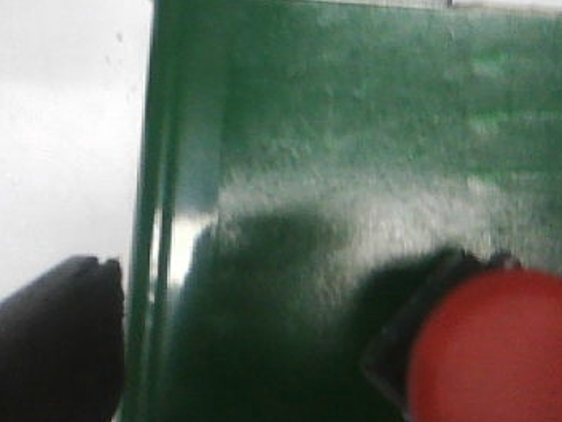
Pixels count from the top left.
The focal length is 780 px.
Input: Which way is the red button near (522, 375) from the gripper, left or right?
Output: Hmm, right.
